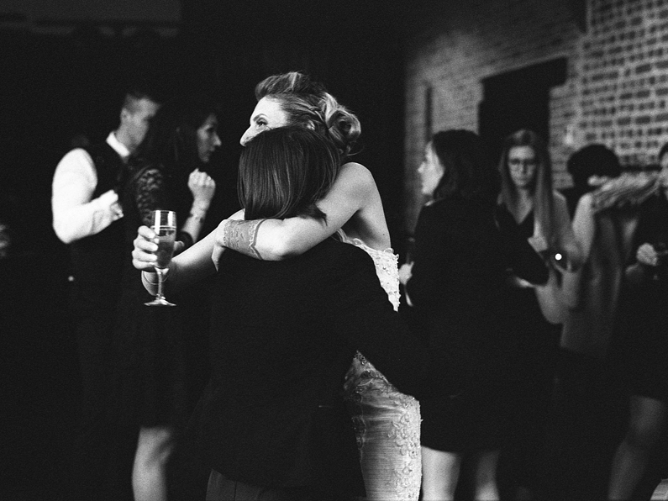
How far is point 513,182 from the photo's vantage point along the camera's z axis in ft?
12.0

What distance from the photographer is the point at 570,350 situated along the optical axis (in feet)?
14.5

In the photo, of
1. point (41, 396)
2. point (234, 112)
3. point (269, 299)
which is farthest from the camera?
point (234, 112)

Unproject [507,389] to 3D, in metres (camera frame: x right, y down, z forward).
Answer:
(0.55, 0.44, 2.62)

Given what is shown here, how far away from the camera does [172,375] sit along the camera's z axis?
2525 millimetres

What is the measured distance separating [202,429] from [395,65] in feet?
31.7

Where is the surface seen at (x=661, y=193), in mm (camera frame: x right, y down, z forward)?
(1255, -217, 3168)

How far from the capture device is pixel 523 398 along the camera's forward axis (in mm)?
2851

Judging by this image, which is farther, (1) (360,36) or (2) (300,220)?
(1) (360,36)

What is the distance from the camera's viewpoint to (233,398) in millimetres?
1516

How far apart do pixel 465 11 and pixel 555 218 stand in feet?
18.8

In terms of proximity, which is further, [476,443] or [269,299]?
[476,443]

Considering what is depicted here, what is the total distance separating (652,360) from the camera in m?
2.90

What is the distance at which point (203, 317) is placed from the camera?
8.56 ft

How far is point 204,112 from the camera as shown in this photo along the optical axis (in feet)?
8.63

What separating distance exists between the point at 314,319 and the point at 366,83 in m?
9.51

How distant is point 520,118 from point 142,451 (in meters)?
5.74

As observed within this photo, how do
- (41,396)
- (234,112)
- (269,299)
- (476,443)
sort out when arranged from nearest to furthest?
1. (269,299)
2. (476,443)
3. (41,396)
4. (234,112)

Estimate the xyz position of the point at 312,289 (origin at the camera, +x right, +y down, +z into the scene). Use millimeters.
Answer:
(-37, 69, 1456)

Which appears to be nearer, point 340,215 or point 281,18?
point 340,215

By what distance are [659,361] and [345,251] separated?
184 centimetres

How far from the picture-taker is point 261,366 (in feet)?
4.82

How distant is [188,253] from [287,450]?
65 centimetres
